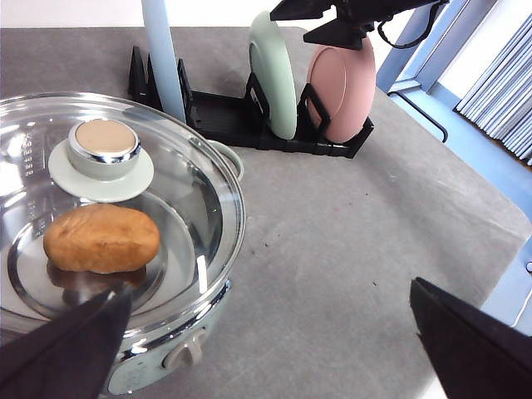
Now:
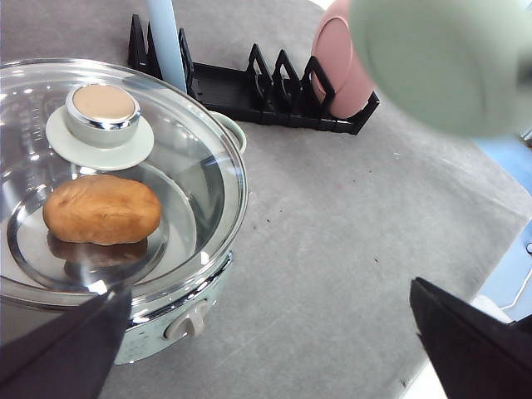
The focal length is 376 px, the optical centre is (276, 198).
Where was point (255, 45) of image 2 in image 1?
[252, 73]
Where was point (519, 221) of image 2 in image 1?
[516, 242]
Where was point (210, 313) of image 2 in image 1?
[208, 341]
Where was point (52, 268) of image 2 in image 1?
[51, 297]
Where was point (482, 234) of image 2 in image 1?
[479, 256]
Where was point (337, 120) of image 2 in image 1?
[332, 145]
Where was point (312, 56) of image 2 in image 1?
[308, 83]
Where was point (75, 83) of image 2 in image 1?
[76, 115]
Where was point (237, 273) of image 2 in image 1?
[235, 299]
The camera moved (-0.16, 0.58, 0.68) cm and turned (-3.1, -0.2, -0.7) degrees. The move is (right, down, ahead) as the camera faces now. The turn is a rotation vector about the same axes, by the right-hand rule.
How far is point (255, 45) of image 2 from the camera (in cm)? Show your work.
Match in image 1: (252, 73)
Lens distortion: small
Corrected for the turn = (252, 73) rotated by (3.1, 0.2, 0.7) degrees = (255, 50)
Shift in y = 50 - 45 = 5 px, too small to triangulate
Depth: about 64.2 cm
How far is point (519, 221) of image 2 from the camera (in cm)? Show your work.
Match in image 1: (516, 242)
Lens distortion: small
Corrected for the turn = (516, 242) rotated by (3.1, 0.2, 0.7) degrees = (516, 224)
Shift in x = 516 - 519 = -3 px, too small to triangulate
Depth: about 75.0 cm
